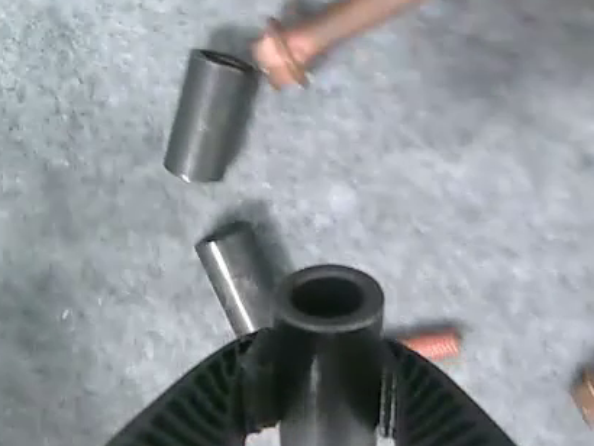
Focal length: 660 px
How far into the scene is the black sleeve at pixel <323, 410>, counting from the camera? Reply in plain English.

The black sleeve at pixel <323, 410> sits about 11.6 cm away.

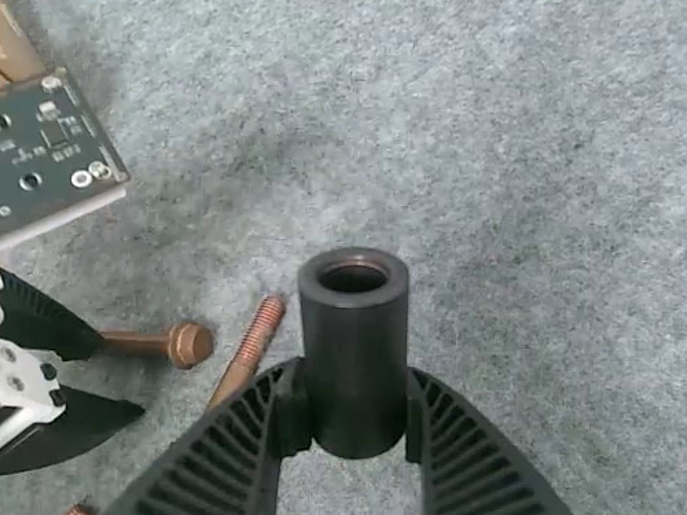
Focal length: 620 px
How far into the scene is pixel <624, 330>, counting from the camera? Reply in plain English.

Pixel <624, 330> sits about 21.5 cm away.

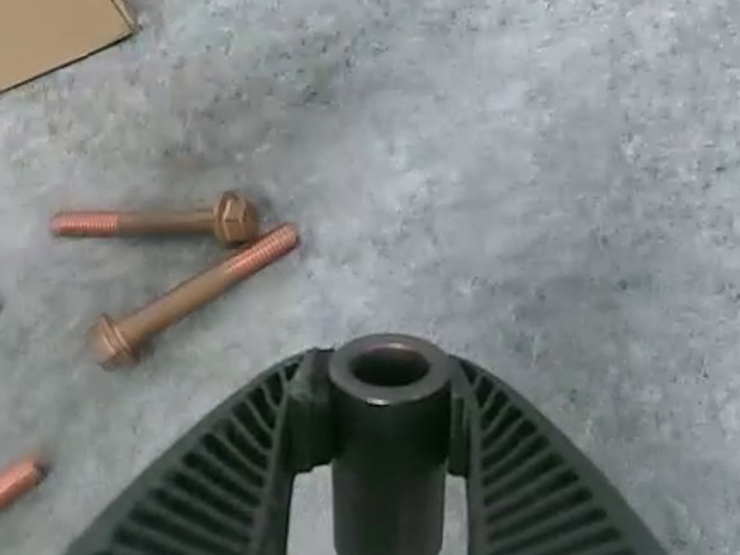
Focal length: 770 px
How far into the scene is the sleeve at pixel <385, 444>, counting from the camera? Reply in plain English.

The sleeve at pixel <385, 444> sits about 12.2 cm away.

